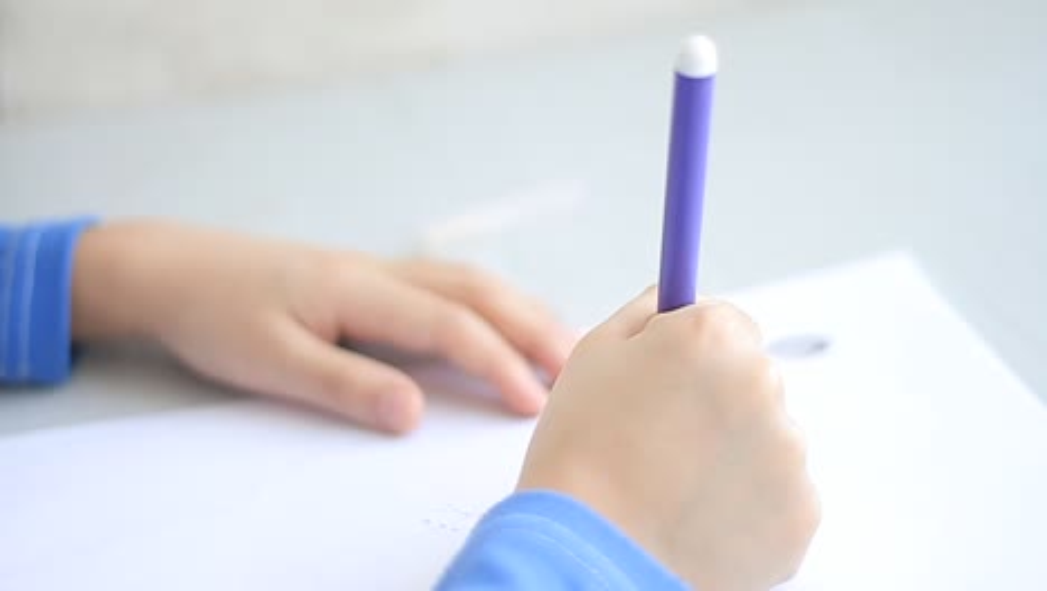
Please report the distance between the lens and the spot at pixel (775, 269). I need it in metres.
0.714 metres, roughly.

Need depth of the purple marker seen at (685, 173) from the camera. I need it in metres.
It's about 0.537 metres away.

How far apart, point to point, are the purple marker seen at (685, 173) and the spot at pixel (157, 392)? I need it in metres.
About 0.225 metres apart.

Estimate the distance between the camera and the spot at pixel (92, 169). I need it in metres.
I'd say 0.803 metres.

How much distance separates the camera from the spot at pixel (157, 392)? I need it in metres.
0.680 metres from the camera.

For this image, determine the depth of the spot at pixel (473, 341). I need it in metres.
0.663 metres.

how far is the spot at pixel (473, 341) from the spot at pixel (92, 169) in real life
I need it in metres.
Somewhere around 0.214 metres.

